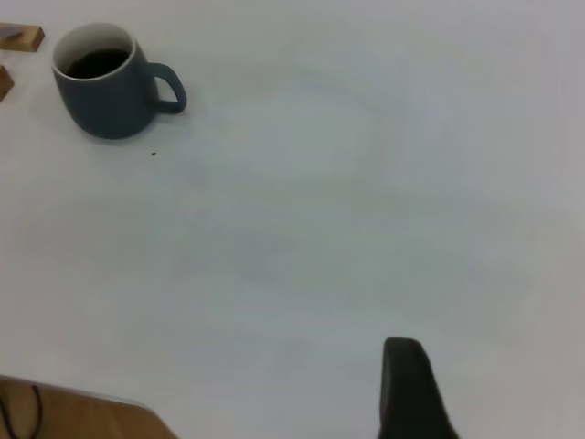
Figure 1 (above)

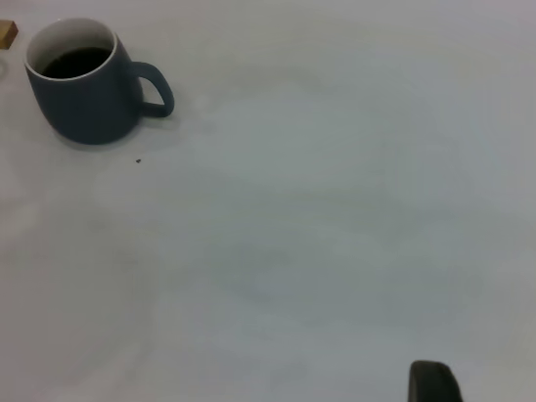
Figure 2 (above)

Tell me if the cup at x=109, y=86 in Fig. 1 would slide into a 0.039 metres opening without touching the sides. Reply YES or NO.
NO
